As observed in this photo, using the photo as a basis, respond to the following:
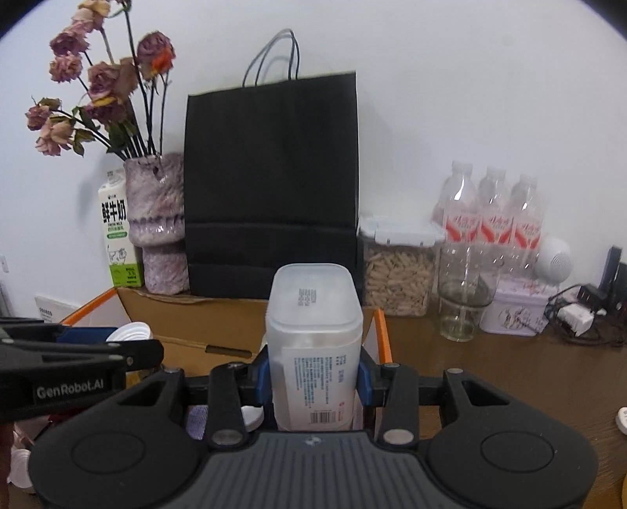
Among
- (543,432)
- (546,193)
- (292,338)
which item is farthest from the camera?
(546,193)

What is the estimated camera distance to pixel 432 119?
14.96 inches

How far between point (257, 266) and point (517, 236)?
403 mm

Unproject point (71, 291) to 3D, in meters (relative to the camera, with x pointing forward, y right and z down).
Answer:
(0.705, -0.793, 0.029)

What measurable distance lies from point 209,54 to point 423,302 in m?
0.567

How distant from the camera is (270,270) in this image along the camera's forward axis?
405 mm

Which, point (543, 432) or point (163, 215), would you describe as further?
point (163, 215)

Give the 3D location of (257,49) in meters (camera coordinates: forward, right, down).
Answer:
(0.377, -0.098, -0.404)

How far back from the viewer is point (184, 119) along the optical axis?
44.4 centimetres

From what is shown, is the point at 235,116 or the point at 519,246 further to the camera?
the point at 519,246

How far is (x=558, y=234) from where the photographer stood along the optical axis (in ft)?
1.295

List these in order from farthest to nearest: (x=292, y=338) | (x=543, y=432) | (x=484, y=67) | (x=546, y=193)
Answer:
1. (x=546, y=193)
2. (x=484, y=67)
3. (x=292, y=338)
4. (x=543, y=432)

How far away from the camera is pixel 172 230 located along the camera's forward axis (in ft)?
1.381

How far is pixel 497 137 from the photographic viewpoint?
1.192ft

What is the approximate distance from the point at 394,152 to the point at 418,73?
0.145 meters

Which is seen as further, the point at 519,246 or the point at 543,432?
the point at 519,246

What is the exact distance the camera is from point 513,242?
37.8 cm

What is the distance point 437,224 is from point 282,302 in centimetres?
36.5

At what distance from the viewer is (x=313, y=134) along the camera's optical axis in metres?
0.323

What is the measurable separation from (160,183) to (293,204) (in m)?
0.219

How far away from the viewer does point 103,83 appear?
0.240 meters

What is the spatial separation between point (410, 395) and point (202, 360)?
0.937ft

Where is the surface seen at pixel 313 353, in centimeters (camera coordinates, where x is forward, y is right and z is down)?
(10.2, 0.0, 2.5)
